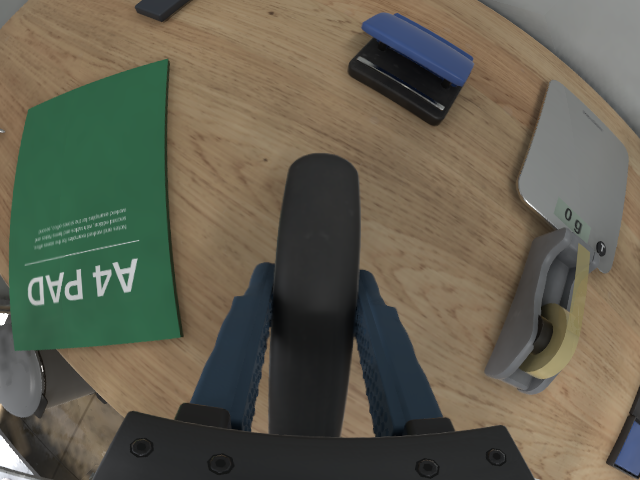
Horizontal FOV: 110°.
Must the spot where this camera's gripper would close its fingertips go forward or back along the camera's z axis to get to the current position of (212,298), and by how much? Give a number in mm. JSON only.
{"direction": "forward", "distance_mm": 101}

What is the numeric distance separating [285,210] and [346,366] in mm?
71

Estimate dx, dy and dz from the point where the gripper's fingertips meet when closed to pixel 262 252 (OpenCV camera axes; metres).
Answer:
(-0.046, -0.010, 0.112)

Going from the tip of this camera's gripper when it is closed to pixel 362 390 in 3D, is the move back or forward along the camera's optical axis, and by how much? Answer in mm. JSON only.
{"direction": "forward", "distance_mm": 93}

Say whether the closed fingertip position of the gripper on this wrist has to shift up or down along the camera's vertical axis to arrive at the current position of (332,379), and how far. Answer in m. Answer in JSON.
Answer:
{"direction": "down", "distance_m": 0.037}

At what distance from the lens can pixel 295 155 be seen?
0.30 meters

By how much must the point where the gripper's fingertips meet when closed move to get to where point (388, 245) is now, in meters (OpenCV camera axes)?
(0.063, -0.016, 0.121)

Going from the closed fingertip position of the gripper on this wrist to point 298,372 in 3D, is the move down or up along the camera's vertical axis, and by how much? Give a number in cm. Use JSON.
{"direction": "down", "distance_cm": 3.3}

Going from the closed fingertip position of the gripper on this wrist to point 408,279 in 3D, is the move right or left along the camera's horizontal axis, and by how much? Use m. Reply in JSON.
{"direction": "right", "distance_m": 0.081}

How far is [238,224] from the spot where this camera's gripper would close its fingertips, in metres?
0.14

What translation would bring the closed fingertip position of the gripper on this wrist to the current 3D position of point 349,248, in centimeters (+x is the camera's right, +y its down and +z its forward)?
(1.5, -1.7, -3.1)

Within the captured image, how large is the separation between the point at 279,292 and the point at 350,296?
0.095 feet

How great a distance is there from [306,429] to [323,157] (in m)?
0.12

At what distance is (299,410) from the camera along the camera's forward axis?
0.422ft

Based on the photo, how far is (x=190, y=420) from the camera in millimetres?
63

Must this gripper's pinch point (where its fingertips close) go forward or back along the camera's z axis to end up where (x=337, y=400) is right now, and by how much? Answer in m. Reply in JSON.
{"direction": "back", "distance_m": 0.036}

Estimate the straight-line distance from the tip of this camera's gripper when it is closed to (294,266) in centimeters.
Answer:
3.7

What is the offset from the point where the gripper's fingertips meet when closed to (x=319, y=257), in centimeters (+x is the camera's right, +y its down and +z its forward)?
(0.3, -1.4, -3.4)

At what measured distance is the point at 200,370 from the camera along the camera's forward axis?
255mm

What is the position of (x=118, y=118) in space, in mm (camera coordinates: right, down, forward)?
(-213, -128, 290)
